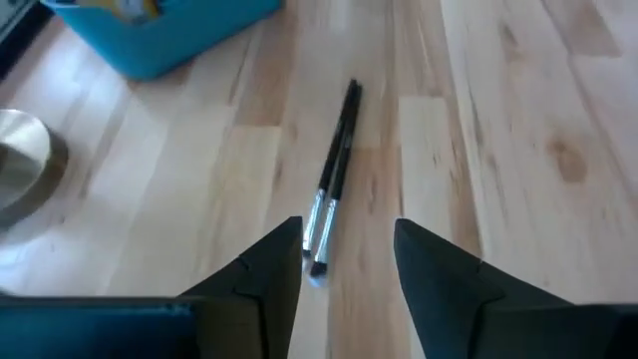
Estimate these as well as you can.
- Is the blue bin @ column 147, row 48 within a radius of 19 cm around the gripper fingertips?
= no
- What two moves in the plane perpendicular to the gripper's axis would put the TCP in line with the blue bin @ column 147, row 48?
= 14.8 cm to the left, 6.8 cm up
